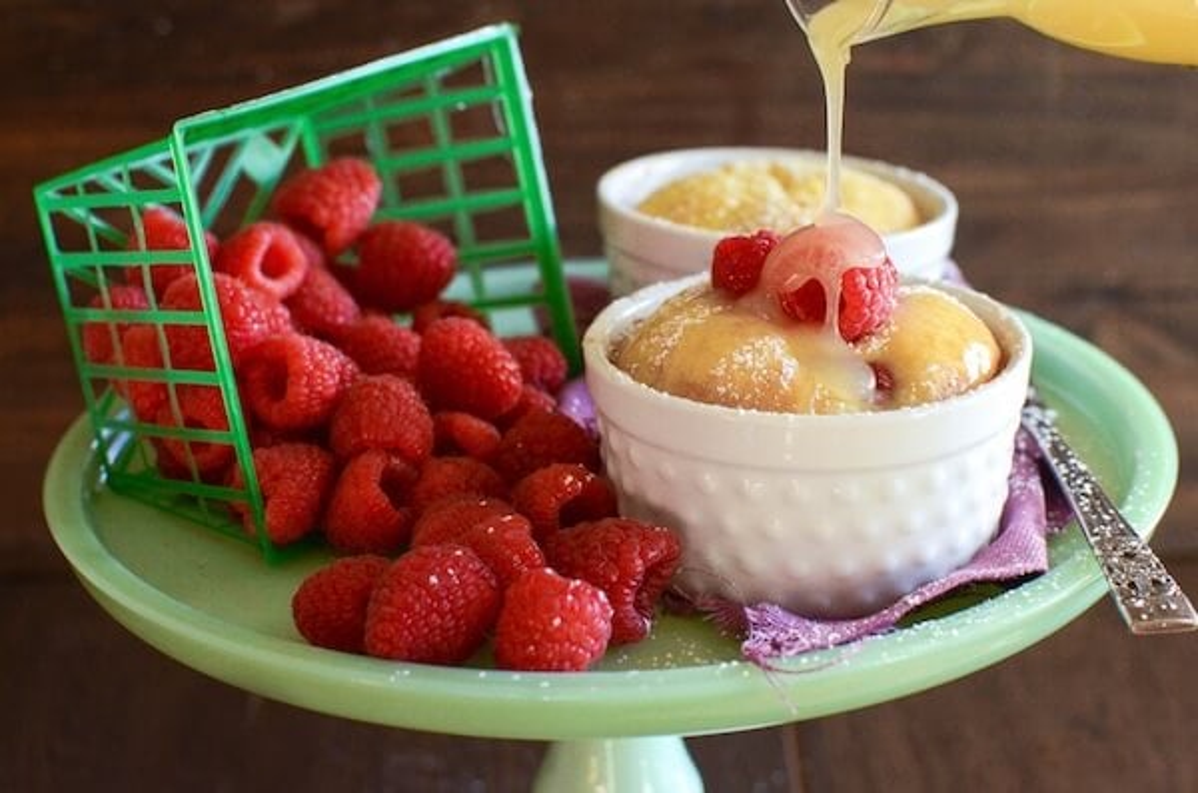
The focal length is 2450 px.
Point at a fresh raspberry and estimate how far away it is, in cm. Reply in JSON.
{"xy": [432, 606], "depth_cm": 45.8}
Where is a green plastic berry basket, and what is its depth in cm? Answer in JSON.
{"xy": [230, 184], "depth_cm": 60.1}
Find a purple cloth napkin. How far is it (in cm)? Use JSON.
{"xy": [983, 568], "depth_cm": 48.4}
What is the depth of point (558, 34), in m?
0.824
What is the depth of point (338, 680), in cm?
45.1
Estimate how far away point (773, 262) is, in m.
0.505
